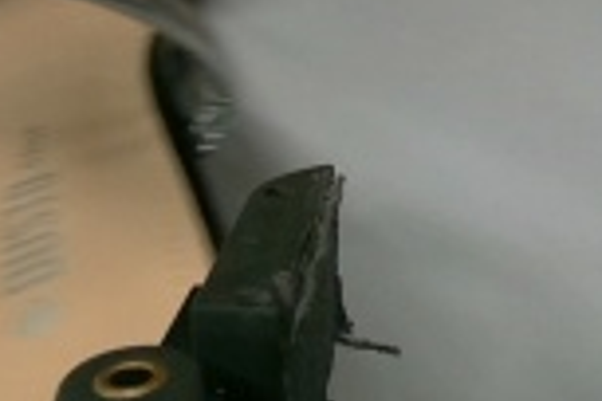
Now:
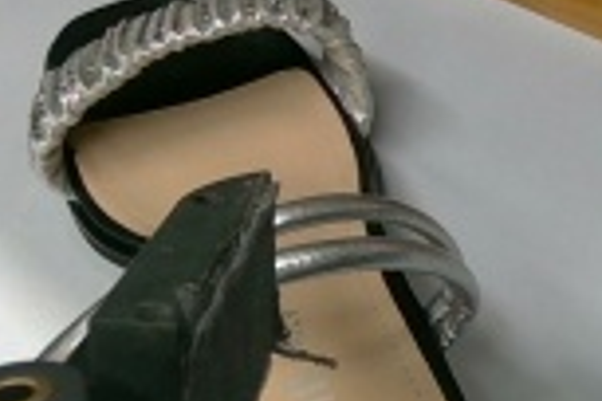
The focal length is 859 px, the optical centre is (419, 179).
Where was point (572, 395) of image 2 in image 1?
[391, 236]
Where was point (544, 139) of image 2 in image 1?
out of view
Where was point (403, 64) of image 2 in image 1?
out of view
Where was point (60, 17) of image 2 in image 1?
out of view
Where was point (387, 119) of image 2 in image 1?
out of view
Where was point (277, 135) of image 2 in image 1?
out of view
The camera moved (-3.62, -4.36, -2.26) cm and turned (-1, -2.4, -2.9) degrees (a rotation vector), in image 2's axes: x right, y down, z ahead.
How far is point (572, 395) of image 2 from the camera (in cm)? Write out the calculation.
Same point in image 1: (391, 236)
Lens distortion: small
Without the rotation = (391, 236) rotated by (1, 2.4, 2.9) degrees = (425, 220)
Disparity in y = 220 - 395 = -175 px
Pixels from centre = 220 - 179 = 41 px
Depth = (focal length · move down - pixels from centre · move ahead) / disparity = (859 · (-4.36) - 41 · (-2.26)) / (-175) = (-3745.24 - (-92.66)) / (-175) = -3652.58 / (-175) = 20.9 cm
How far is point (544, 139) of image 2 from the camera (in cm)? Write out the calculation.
Same point in image 1: out of view, so can't triangulate
Depth by eye ≈ 26.0 cm
